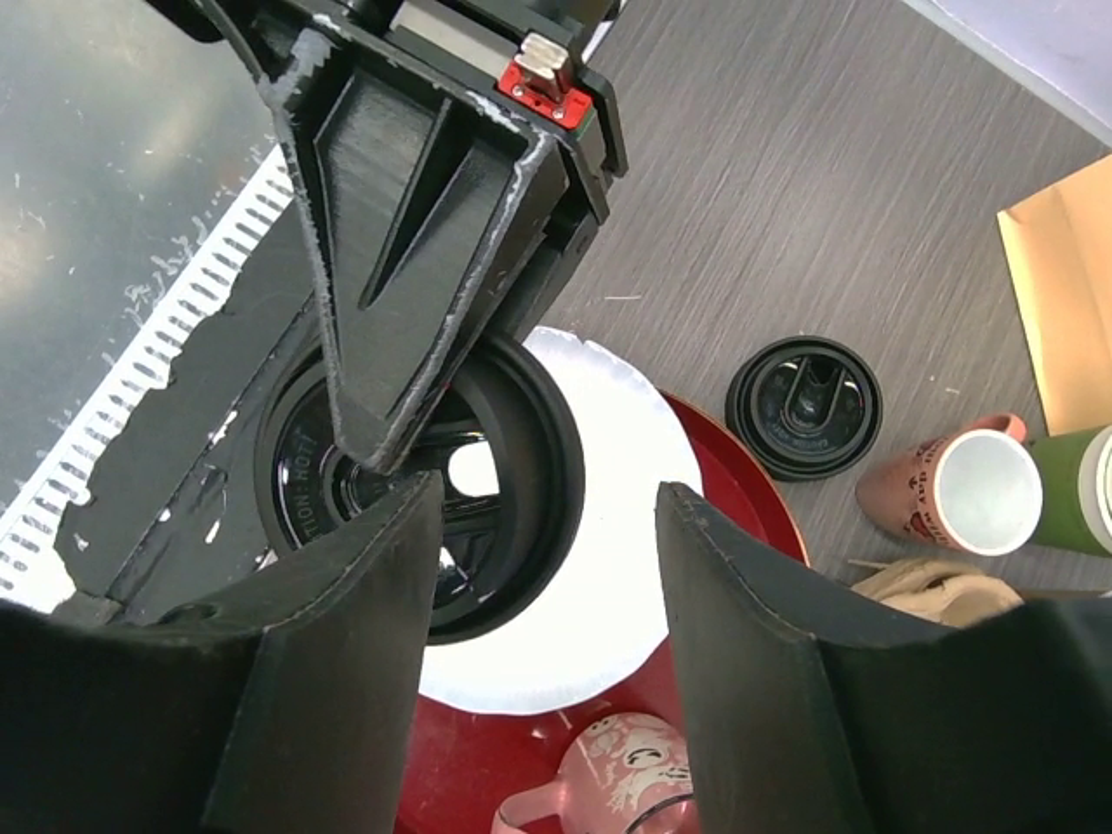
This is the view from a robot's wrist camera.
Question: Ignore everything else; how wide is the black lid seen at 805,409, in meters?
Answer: 0.082 meters, roughly.

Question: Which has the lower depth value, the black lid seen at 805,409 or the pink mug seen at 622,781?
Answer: The pink mug, by the look of it.

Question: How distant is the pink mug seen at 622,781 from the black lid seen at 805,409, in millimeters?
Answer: 228 millimeters or so.

